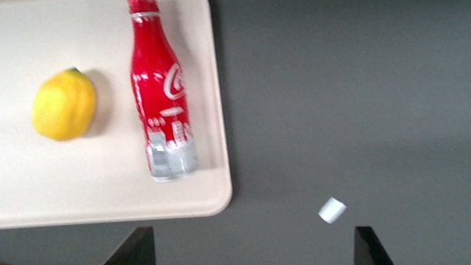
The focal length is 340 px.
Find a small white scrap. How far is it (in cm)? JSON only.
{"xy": [332, 210], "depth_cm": 40.4}
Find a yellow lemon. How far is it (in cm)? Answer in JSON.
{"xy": [67, 98], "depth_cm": 34.0}
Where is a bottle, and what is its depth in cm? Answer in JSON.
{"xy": [157, 80], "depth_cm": 32.4}
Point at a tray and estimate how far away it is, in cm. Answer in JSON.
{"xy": [90, 177], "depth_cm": 40.3}
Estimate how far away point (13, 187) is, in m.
0.408
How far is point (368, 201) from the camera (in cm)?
40.0
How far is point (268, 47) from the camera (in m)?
0.368
